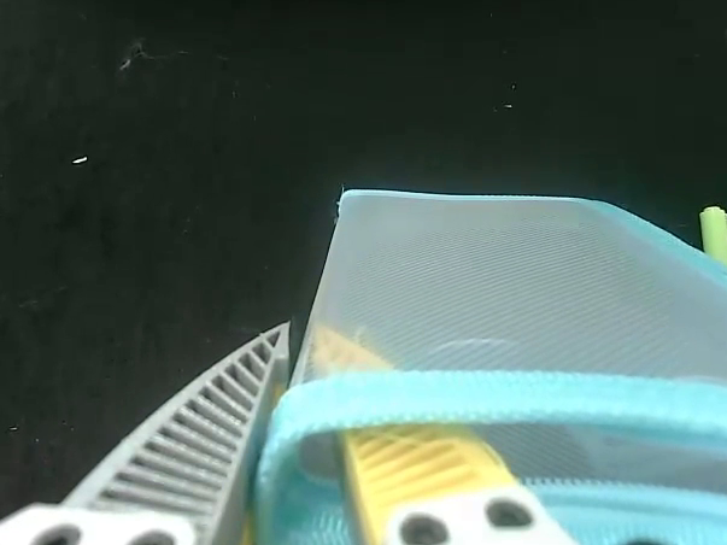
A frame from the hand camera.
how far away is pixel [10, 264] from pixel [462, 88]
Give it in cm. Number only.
23.5

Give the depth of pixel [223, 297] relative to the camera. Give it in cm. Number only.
25.5

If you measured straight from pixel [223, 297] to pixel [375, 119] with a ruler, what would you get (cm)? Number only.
11.4

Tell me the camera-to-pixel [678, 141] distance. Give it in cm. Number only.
27.4

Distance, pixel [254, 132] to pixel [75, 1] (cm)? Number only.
12.0

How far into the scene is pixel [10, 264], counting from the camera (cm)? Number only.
25.7

